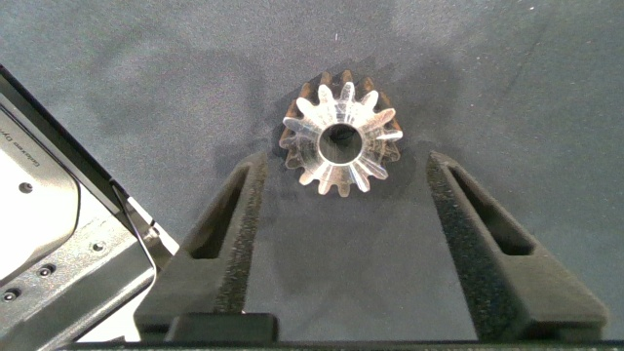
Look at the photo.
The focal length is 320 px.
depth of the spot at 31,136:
8 inches.
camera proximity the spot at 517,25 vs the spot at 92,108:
The spot at 517,25.
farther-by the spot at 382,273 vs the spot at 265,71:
2 inches.
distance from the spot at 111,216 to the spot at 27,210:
2 inches.
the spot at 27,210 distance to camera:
8 inches.
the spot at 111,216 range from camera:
9 inches.
